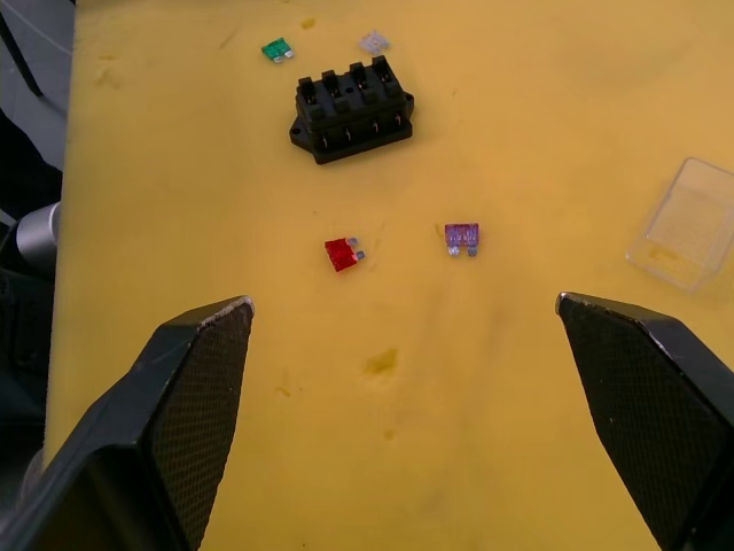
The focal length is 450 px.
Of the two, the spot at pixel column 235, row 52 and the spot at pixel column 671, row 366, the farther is the spot at pixel column 235, row 52.
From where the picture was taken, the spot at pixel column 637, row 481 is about 7.6 cm away.
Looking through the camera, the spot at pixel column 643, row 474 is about 7.4 cm away.
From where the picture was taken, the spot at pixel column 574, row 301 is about 9.7 cm away.
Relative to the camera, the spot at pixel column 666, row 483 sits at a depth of 6.9 cm.
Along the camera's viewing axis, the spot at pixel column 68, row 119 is 31.8 cm out.
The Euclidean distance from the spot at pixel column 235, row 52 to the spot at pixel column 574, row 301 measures 32.7 cm.
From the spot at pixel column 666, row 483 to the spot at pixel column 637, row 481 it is 0.8 cm.
